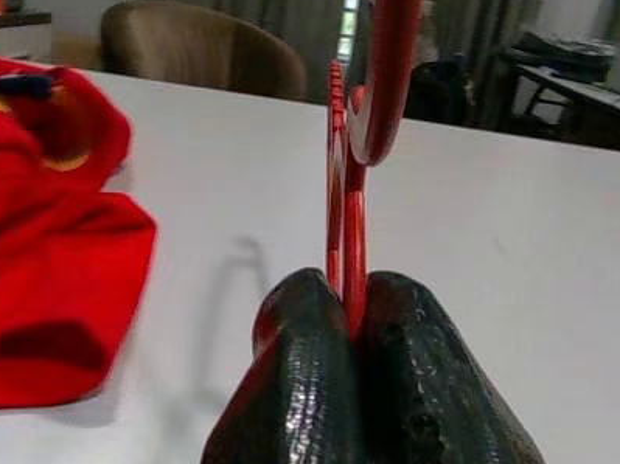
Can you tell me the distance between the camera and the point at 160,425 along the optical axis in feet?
0.72

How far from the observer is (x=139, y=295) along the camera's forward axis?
28.6 cm

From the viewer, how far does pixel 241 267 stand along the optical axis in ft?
1.14

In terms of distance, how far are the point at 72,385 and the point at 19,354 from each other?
0.082 ft

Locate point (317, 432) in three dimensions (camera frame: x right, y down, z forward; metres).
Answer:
(0.001, 0.019, 0.060)

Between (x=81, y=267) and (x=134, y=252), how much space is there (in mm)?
39

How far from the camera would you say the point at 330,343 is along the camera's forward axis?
7.1 cm

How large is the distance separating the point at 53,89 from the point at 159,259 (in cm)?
10.8

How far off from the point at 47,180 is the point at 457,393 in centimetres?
29.6

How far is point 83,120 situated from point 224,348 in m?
0.17

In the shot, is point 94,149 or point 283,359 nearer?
point 283,359

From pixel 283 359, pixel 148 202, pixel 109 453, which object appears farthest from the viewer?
pixel 148 202

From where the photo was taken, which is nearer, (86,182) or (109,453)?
(109,453)

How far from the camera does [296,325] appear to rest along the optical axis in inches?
2.89

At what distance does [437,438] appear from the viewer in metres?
0.06

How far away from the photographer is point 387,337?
75 millimetres

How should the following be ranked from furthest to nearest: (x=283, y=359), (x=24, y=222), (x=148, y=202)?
(x=148, y=202) → (x=24, y=222) → (x=283, y=359)

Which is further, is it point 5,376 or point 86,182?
point 86,182

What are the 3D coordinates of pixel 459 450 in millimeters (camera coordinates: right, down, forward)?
(14, 21, 60)

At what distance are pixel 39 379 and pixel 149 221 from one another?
5.99 inches

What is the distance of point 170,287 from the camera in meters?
0.31

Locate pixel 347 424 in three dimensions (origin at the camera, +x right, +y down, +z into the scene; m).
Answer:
(0.004, 0.019, 0.063)

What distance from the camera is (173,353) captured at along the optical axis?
26.1 centimetres
